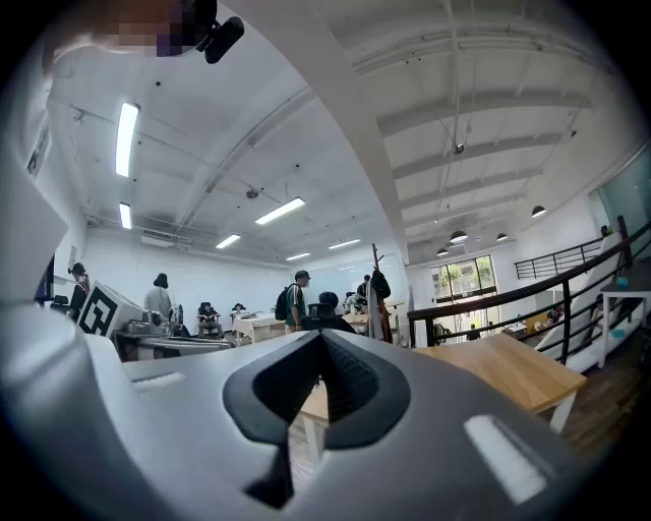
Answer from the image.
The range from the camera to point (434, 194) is 12.1 ft.
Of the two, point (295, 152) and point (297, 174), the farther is point (297, 174).
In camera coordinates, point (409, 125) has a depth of 5.6 ft.
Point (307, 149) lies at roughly 7.5 ft from the camera.
